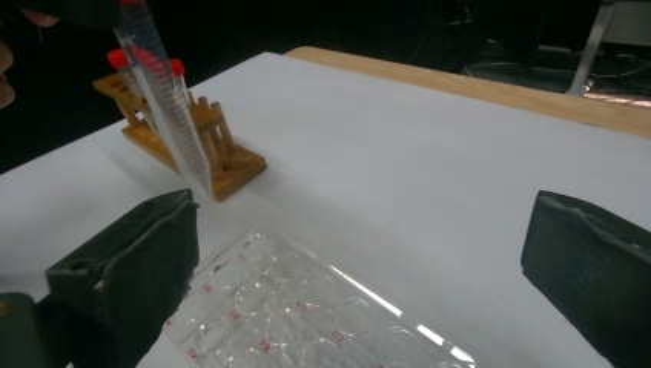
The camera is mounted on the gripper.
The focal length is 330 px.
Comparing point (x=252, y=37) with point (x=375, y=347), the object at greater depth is point (x=252, y=37).
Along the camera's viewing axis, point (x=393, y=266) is 25.5 centimeters out.
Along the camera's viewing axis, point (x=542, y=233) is 7.8 centimeters out.
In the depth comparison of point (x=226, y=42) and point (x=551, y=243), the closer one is point (x=551, y=243).
